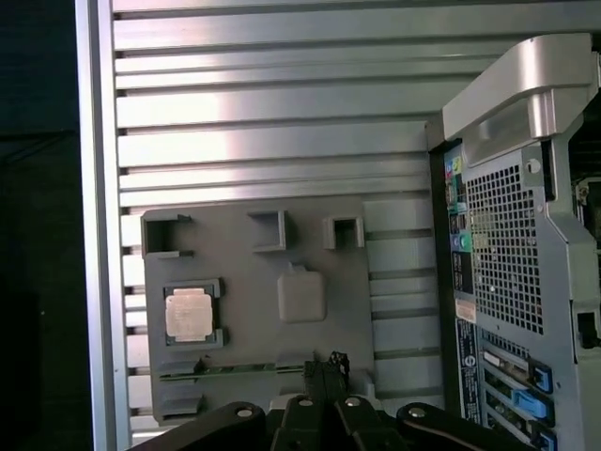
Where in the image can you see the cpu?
[190, 315]

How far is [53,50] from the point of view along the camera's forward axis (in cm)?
122.3

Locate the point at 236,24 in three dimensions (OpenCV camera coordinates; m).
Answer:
(-0.065, -0.210, 0.377)

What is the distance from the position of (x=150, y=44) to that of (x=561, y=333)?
0.425 m

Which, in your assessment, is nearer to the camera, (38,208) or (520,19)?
(520,19)

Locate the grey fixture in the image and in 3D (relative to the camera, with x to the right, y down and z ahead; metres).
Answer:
[236,264], at (-0.062, 0.033, 0.365)

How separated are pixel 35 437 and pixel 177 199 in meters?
1.284

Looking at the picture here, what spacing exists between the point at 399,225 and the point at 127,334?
293 mm

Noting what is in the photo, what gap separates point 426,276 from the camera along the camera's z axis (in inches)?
14.74

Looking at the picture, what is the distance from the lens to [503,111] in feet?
0.839

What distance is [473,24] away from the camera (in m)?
0.381

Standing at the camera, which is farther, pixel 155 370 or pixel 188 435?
pixel 155 370

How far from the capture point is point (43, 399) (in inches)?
46.45

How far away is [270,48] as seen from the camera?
0.378 metres

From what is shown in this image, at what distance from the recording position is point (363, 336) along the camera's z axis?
14.39 inches

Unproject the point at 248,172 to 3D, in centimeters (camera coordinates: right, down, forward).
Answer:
(-5.1, -5.8, 37.4)

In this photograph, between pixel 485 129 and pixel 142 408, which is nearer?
pixel 485 129

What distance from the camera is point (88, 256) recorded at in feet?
1.208

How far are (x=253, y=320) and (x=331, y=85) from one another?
0.817 ft
